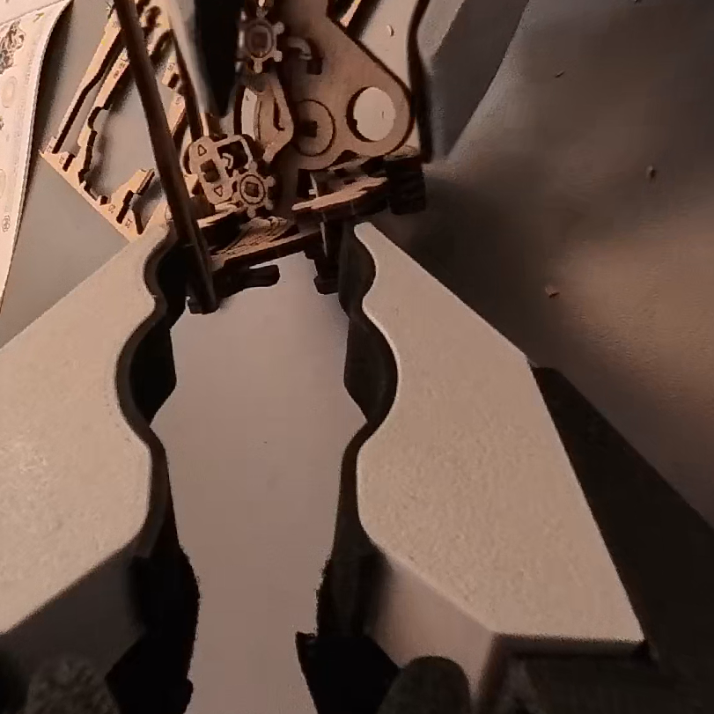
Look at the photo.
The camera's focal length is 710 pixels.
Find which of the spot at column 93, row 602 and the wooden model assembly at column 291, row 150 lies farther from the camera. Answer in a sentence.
That would be the wooden model assembly at column 291, row 150.

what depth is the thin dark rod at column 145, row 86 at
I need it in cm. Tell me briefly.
Roughly 11.6 cm.

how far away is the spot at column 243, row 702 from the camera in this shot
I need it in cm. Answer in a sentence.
Its depth is about 18.9 cm.

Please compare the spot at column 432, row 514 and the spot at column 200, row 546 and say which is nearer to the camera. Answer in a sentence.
I'd say the spot at column 432, row 514.

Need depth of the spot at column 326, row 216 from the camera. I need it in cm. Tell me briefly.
Looks like 13.3 cm.

